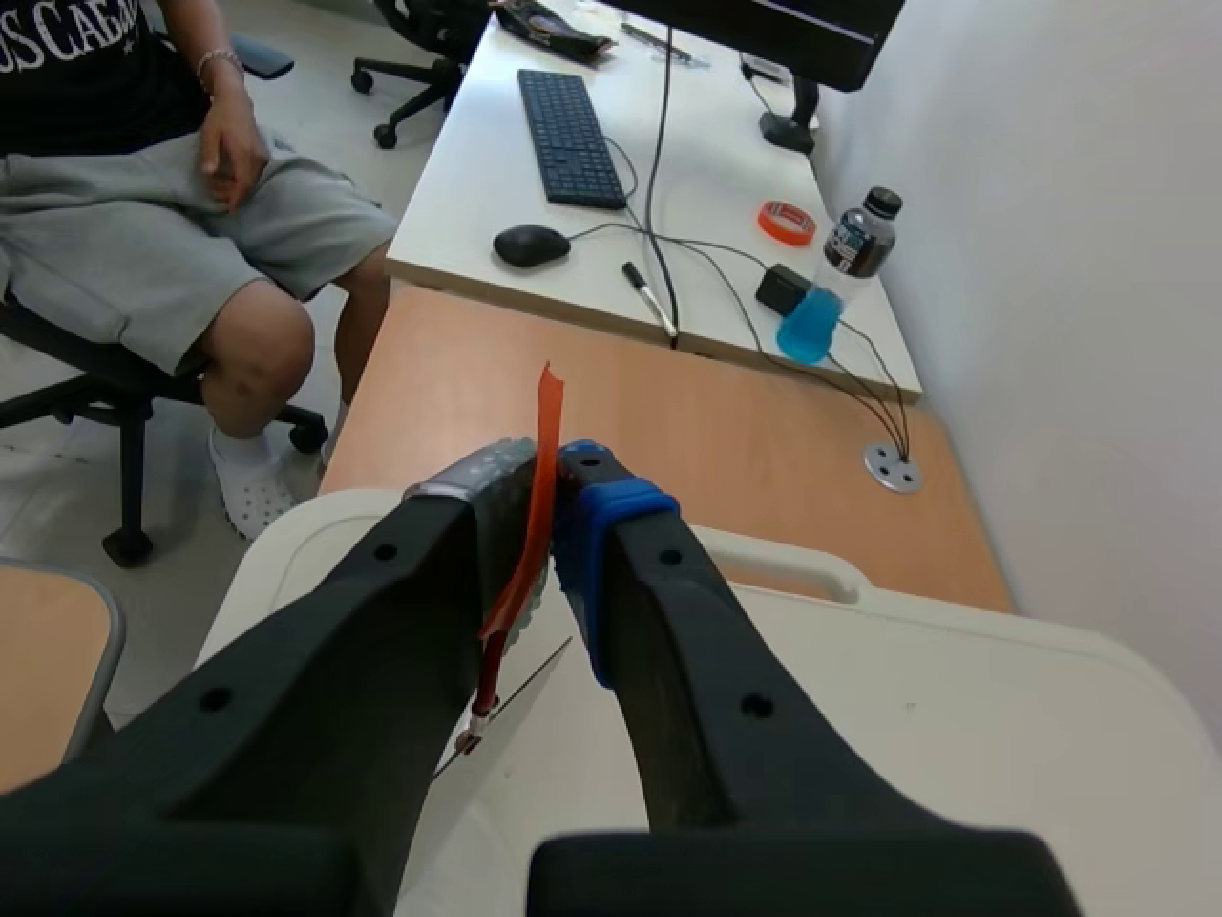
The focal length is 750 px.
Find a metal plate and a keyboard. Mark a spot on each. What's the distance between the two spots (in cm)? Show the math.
Metal plate: pixel (892, 472), depth ~ 85.2 cm
Keyboard: pixel (569, 148), depth ~ 110.0 cm
Gap in the image plane ~ 61.0 cm
Depth gap = 110.0 - 85.2 = 24.8 cm
Distance = sqrt(gap in the image plane**2 + depth gap**2) = sqrt(61.0**2 + 24.8**2) = 65.8 cm
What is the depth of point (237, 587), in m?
0.34
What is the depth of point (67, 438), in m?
1.32
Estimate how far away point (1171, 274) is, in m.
0.66
